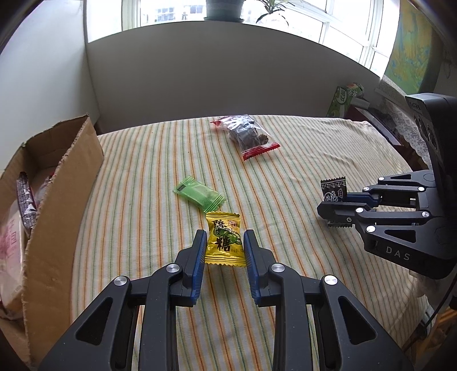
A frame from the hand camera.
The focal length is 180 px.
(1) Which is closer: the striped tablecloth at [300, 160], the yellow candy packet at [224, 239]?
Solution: yellow candy packet
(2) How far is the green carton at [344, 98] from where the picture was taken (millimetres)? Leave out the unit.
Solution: 648
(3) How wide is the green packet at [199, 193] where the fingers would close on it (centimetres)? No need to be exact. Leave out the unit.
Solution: 2
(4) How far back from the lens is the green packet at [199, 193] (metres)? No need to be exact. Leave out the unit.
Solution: 0.16
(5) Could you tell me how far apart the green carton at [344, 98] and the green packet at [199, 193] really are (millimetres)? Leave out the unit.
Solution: 917
